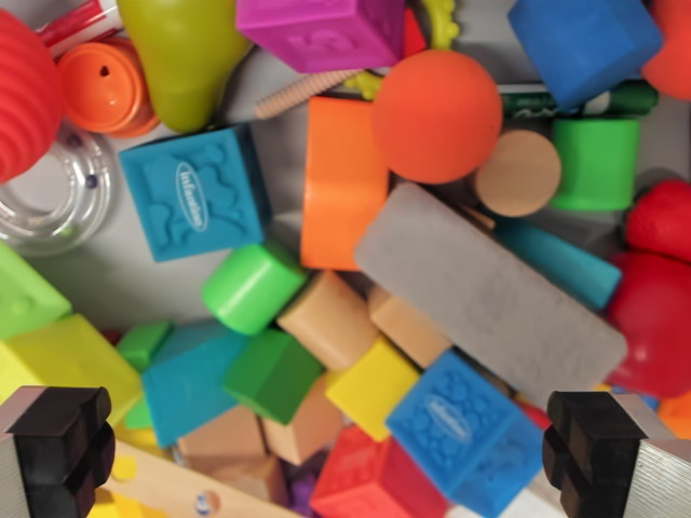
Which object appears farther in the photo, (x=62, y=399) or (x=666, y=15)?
(x=666, y=15)

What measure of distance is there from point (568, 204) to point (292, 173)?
0.15m

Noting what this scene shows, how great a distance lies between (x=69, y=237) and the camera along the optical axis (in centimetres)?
30.2

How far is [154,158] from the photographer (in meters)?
0.25

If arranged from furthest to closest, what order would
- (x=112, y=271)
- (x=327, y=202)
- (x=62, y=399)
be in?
(x=112, y=271)
(x=327, y=202)
(x=62, y=399)

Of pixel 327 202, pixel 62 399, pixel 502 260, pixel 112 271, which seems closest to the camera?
pixel 62 399

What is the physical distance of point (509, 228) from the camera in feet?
0.99

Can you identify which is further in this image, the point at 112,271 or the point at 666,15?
the point at 112,271

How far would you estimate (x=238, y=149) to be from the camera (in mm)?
252

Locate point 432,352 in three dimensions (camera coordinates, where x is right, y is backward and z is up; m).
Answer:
(0.042, -0.295, -0.050)

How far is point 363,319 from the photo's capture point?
0.30 meters

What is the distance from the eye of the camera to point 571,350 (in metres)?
0.25

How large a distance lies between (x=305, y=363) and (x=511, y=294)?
12.1cm

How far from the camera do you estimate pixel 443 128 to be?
9.21 inches

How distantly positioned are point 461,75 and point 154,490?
266mm

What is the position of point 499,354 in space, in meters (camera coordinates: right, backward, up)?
(0.070, -0.263, -0.045)

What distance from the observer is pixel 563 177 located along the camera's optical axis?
280 millimetres

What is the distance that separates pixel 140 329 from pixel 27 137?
12.9 centimetres

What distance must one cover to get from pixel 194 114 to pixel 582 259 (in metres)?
0.20

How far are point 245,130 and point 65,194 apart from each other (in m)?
0.11

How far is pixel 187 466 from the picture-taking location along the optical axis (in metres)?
0.31

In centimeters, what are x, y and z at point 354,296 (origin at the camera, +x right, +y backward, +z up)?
(0.0, -30.4, -2.0)

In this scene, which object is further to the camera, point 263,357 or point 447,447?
point 263,357
